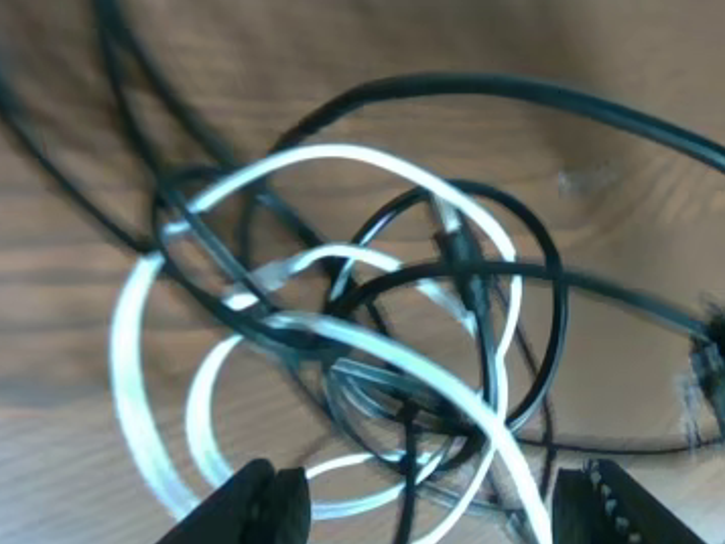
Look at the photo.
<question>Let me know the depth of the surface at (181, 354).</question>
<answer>Estimated at 22.8 cm.</answer>
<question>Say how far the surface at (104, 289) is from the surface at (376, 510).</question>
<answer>Around 15.2 cm, point to point.</answer>
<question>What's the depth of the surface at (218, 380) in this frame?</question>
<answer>The surface at (218, 380) sits about 23.7 cm away.</answer>
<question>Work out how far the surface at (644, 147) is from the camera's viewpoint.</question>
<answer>Looks like 48.0 cm.</answer>
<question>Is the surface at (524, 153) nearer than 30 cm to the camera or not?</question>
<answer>no</answer>
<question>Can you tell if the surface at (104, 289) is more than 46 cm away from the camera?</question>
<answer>no</answer>
